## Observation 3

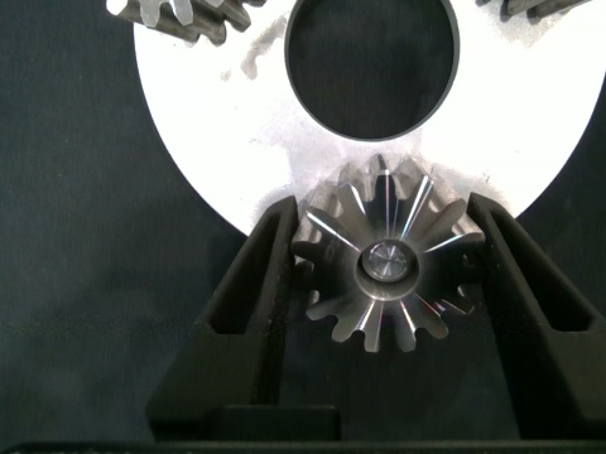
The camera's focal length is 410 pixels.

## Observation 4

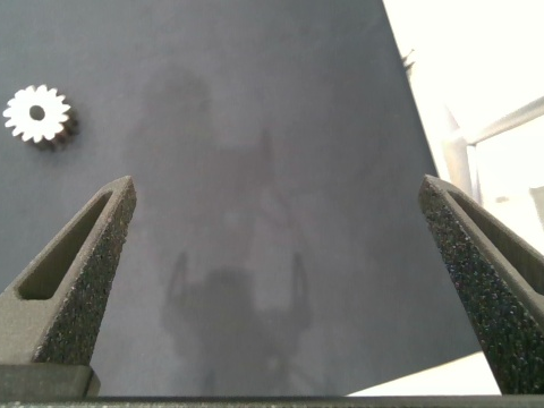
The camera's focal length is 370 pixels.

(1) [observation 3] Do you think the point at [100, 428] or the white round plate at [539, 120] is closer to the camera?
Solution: white round plate at [539, 120]
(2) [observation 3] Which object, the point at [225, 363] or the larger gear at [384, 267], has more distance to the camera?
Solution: larger gear at [384, 267]
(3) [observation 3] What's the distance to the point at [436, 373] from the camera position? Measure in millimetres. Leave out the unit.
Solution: 155
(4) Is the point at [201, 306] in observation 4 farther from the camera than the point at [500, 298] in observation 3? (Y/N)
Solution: Y
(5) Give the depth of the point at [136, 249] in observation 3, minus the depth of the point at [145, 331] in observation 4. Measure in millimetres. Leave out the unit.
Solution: -159
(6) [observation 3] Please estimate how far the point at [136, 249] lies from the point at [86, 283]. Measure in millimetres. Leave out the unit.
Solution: 26
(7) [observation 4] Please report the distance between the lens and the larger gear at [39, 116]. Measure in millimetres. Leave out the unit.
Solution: 305
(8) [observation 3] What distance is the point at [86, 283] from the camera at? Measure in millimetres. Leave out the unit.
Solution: 160
